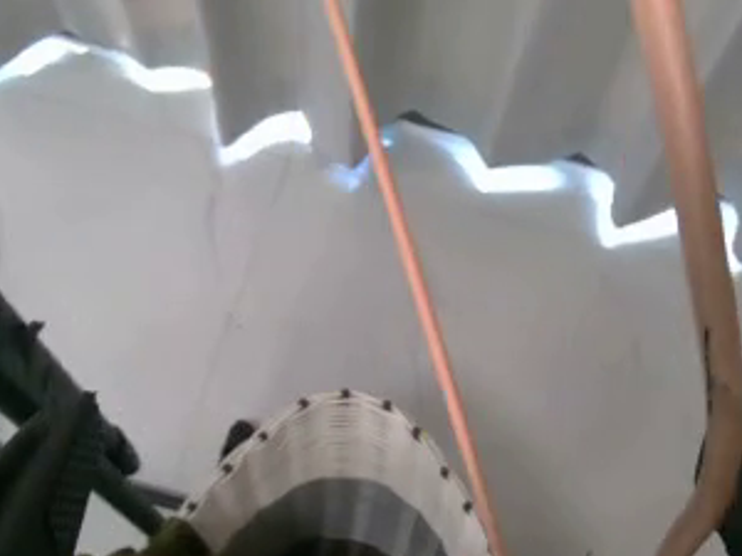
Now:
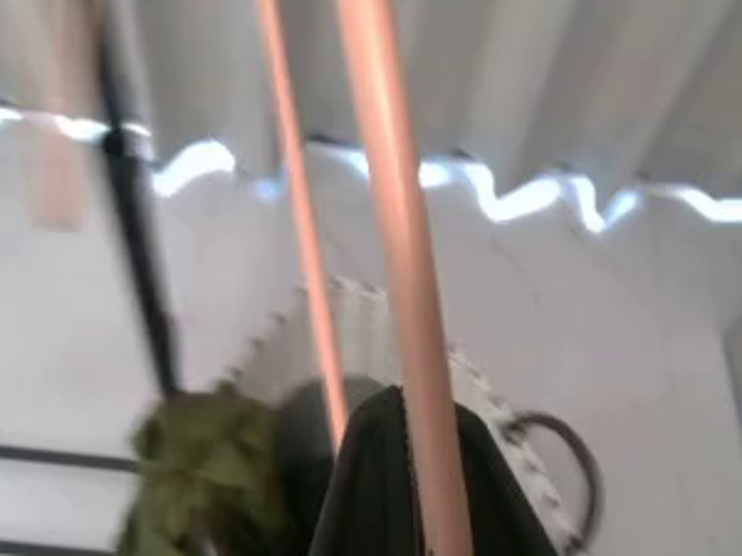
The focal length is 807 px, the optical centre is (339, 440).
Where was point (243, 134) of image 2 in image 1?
[321, 110]
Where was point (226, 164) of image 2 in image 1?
[303, 137]
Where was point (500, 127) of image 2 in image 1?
[631, 139]
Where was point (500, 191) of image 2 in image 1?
[620, 218]
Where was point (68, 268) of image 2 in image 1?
[108, 244]
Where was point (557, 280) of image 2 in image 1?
[669, 332]
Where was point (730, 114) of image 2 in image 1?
out of view
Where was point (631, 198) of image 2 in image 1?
out of view
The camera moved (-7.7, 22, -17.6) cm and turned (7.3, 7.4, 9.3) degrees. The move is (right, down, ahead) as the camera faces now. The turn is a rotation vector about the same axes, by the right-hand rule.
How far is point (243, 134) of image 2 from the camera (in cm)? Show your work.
Same point in image 1: (321, 110)
Lens distortion: small
Without the rotation = (321, 110) rotated by (-7.3, -7.4, -9.3) degrees = (175, 236)
Disparity in y = 236 - 134 = 102 px
Pixels from centre = 236 - 440 = -204 px
Depth = (focal length · move down - pixels from centre · move ahead) / disparity = (807 · 22 - (-204) · (-17.6)) / 102 = (17754 - 3590.4) / 102 = 14163.6 / 102 = 138.9 cm
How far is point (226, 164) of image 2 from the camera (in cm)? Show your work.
Same point in image 1: (303, 137)
Lens distortion: small
Without the rotation = (303, 137) rotated by (-7.3, -7.4, -9.3) degrees = (161, 263)
Disparity in y = 263 - 164 = 99 px
Pixels from centre = 263 - 440 = -177 px
Depth = (focal length · move down - pixels from centre · move ahead) / disparity = (807 · 22 - (-177) · (-17.6)) / 99 = (17754 - 3115.2) / 99 = 14638.8 / 99 = 147.9 cm
